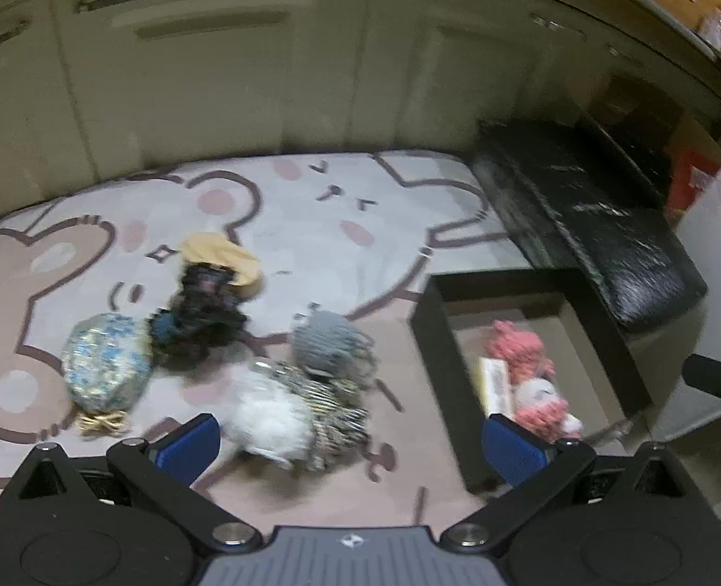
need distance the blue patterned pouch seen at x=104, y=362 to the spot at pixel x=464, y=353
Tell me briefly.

~0.330 m

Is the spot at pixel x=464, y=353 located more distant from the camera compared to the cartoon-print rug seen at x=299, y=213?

no

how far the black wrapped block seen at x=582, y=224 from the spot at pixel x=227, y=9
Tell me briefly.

Straight line: 0.468 m.

